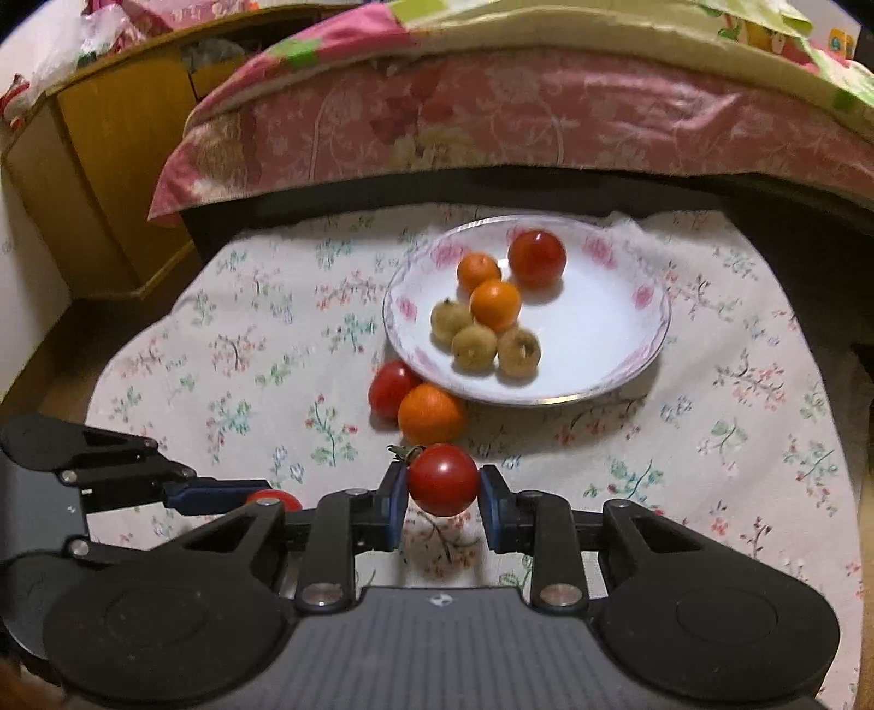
Operator: Width of the red tomato located at (538, 257) please. Reply in plain English.
Robot: Maybe 4.0 centimeters.
Operator: Any idea how far the red tomato located at (538, 257) is from the white floral plate located at (599, 324)? Reply in plain English.
Robot: Somewhere around 6.1 centimeters.
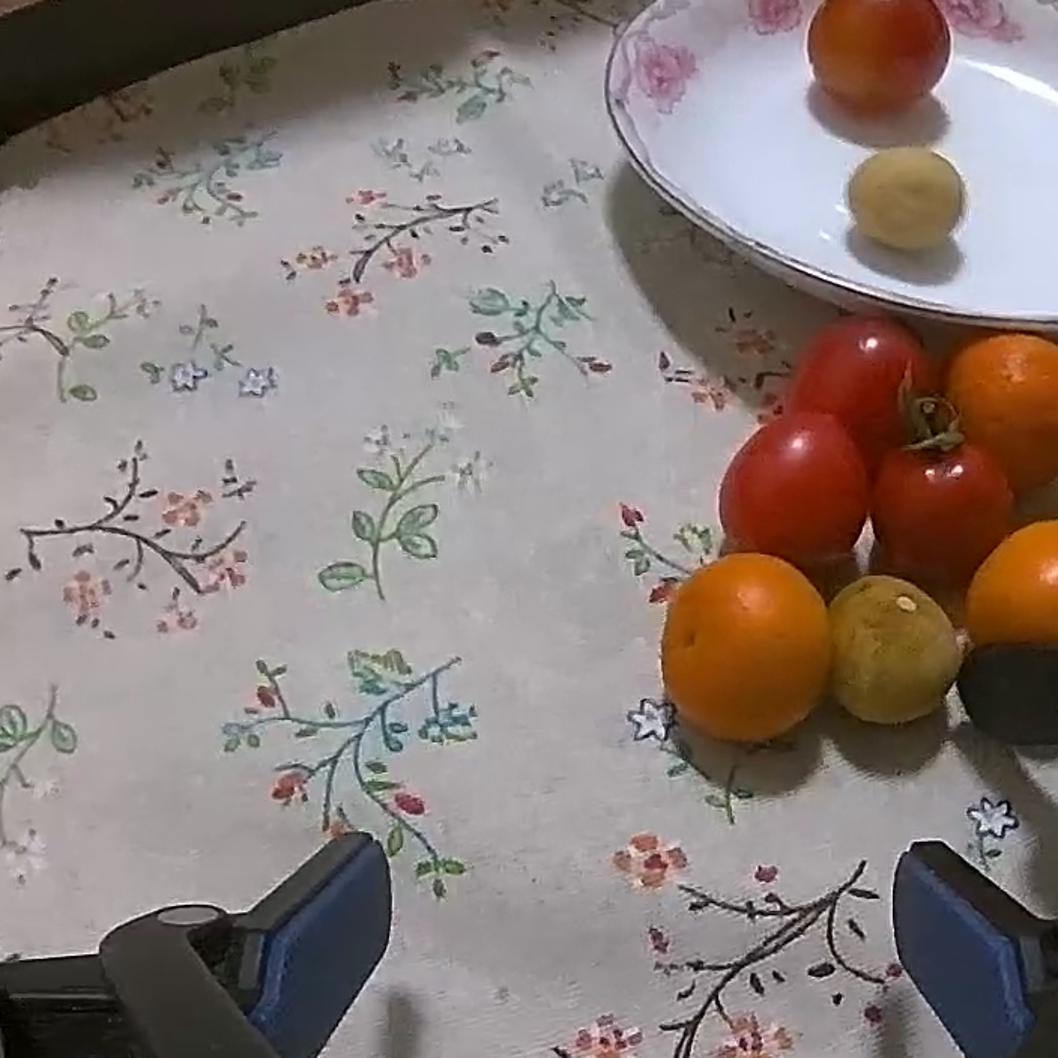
Operator: Width of the orange located at (747, 652) please. Reply in plain English.
Robot: Maybe 3.0 centimeters.
Operator: Any idea how far the orange located at (747, 652) is from the tomato located at (798, 484)? Reply in plain English.
Robot: Somewhere around 3.9 centimeters.
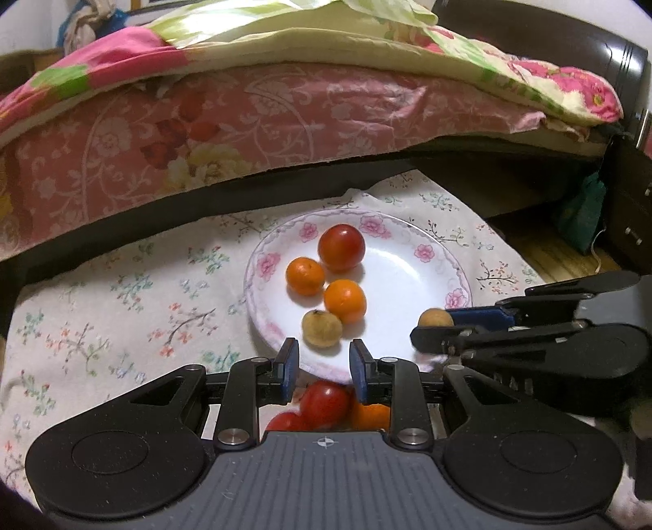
Operator: Any idea how far the red tomato located at (340, 247) is from the white flowered plate located at (408, 273)? Reply in plain English.
Robot: Somewhere around 7.2 centimeters.
